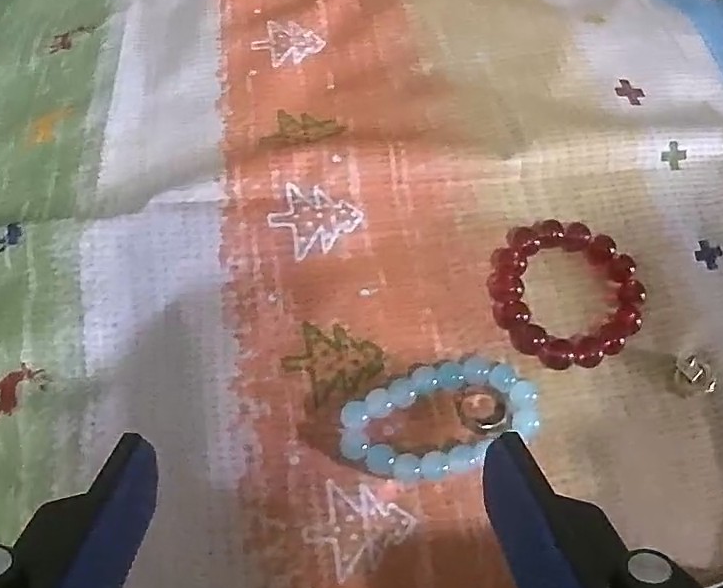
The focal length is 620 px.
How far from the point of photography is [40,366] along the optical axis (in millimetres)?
237

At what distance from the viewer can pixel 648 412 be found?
9.46 inches

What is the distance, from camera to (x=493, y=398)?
241 millimetres

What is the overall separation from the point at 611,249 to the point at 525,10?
18.1 cm

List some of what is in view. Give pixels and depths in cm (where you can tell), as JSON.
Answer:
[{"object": "red bead bracelet", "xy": [566, 294]}, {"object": "pale blue bead bracelet", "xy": [438, 424]}, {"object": "small gold ring", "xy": [693, 376]}, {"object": "striped cloth", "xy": [8, 134], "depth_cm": 30.2}]

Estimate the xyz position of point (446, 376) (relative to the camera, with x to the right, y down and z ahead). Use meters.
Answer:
(0.034, 0.033, 0.245)

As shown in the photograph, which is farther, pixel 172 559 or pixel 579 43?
pixel 579 43

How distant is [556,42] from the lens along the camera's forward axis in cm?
33.8

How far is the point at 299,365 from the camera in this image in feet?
0.81

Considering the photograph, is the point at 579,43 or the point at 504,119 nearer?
the point at 504,119

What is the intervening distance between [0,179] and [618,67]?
360mm

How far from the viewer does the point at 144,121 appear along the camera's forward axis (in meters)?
0.31

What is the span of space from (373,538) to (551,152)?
19.8cm

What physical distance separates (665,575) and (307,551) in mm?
157

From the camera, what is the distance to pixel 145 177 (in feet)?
0.94

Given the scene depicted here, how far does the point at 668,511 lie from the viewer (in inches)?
8.69

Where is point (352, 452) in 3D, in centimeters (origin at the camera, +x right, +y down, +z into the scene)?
(-0.3, 6.0, 22.9)

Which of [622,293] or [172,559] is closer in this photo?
[172,559]
